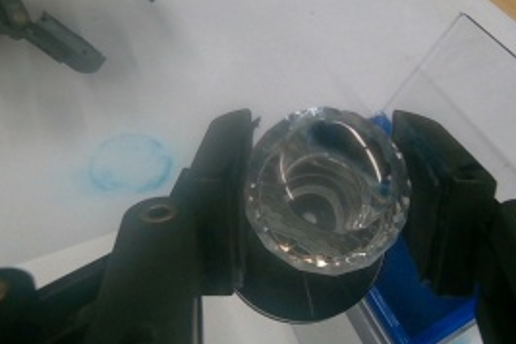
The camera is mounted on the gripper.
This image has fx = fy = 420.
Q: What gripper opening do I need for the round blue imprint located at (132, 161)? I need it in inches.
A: 1.9
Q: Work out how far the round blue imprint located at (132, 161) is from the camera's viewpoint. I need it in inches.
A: 10.2
